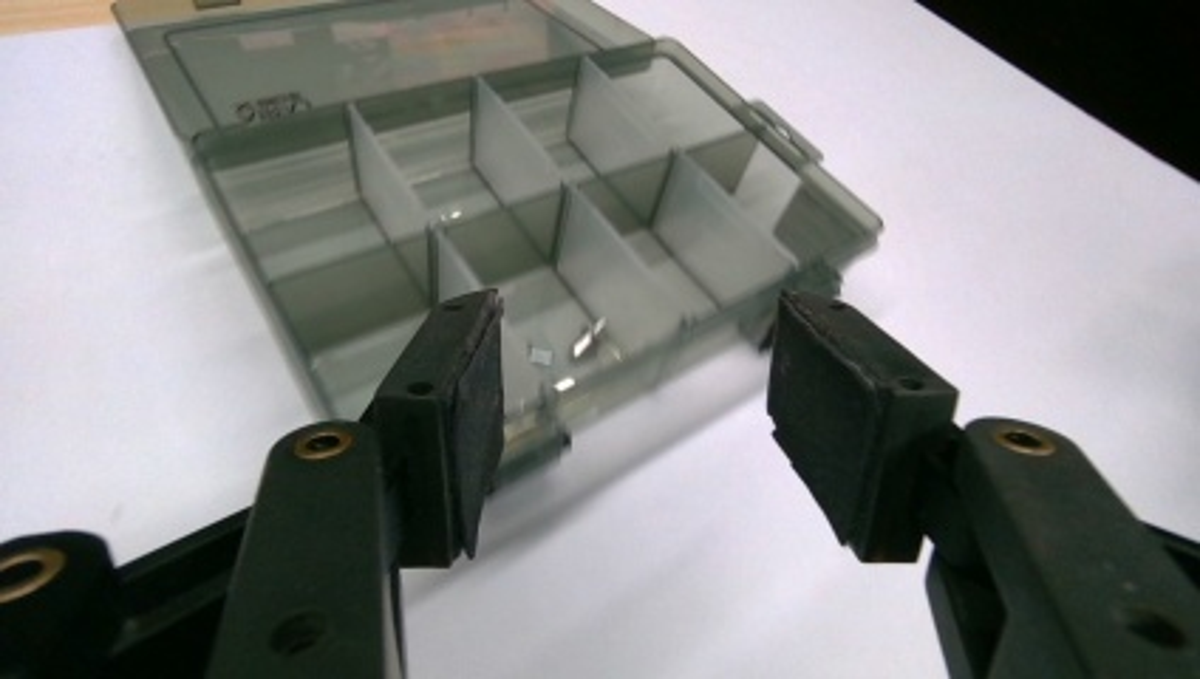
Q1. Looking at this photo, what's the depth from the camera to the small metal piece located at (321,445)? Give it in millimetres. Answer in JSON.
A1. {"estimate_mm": 85}

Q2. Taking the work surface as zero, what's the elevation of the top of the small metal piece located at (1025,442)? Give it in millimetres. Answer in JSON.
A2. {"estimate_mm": 115}

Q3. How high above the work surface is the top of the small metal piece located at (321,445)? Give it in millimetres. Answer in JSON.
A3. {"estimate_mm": 94}

